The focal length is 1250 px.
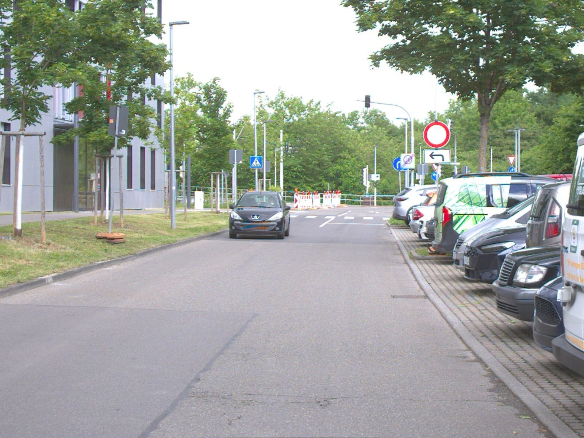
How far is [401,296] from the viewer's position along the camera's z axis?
18.8m

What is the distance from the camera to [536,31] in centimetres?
2668

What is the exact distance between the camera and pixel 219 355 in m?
11.6

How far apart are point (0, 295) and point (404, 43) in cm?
1495

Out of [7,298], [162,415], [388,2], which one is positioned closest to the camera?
[162,415]

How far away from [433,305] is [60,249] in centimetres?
813

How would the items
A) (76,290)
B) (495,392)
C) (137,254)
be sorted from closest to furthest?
(495,392) → (76,290) → (137,254)

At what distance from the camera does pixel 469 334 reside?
1369 cm

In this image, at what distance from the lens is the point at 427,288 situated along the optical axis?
2021cm

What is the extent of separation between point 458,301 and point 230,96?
41099 mm

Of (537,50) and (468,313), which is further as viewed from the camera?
(537,50)

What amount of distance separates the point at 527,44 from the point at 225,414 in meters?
19.9

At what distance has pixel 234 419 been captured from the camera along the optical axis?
850cm

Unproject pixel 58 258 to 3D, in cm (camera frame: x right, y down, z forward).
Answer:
(-398, 67, 2137)

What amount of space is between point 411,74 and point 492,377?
1802 cm

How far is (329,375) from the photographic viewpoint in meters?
10.6

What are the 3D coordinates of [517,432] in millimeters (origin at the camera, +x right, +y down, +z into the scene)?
(1488, 1405, 8277)

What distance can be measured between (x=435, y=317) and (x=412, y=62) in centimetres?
1362

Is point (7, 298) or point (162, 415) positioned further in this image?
point (7, 298)

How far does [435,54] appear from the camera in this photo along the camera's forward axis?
2839 centimetres

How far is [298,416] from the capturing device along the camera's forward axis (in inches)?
343

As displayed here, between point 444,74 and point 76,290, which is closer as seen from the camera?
point 76,290

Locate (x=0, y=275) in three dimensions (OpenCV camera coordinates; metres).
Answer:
(-4.08, 0.78, 17.51)
